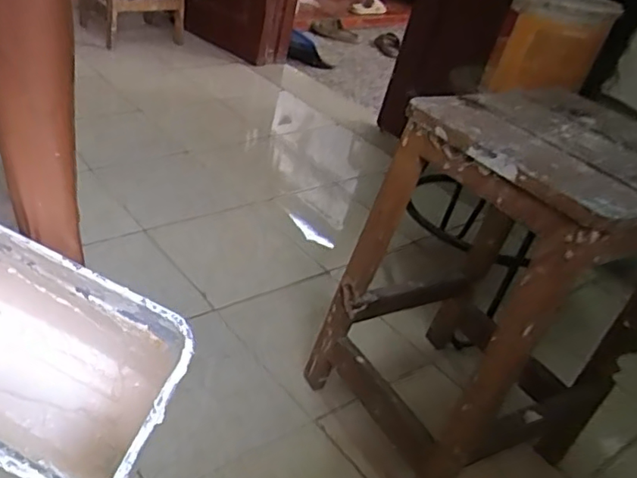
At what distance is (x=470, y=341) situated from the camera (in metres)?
1.196

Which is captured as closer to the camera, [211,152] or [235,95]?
[211,152]

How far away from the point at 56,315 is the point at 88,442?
100 mm

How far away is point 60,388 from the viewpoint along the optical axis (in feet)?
1.322

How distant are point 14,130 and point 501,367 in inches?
23.54

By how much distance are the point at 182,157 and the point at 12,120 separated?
4.404 ft

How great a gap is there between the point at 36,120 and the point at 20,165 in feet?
0.118

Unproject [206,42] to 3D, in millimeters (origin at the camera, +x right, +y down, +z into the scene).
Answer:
(-497, -848, 2502)

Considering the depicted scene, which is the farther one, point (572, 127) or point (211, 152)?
point (211, 152)

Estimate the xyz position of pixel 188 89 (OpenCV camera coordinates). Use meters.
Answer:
(-0.447, -0.506, 1.930)

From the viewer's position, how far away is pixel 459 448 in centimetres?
81.4

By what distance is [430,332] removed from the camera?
125.1 centimetres

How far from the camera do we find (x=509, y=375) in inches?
28.63

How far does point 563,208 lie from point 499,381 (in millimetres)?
227

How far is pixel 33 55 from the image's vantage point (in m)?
0.398

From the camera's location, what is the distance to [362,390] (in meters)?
0.920

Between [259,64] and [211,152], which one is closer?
[211,152]

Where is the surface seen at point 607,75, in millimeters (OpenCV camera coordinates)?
(620, -359, 1462)

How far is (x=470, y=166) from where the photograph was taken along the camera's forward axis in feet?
2.373

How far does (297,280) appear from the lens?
135.9 cm

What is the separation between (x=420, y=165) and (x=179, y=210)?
859 mm

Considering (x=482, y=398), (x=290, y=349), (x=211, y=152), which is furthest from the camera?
(x=211, y=152)

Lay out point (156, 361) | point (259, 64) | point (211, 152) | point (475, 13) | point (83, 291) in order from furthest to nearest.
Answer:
1. point (259, 64)
2. point (211, 152)
3. point (475, 13)
4. point (156, 361)
5. point (83, 291)
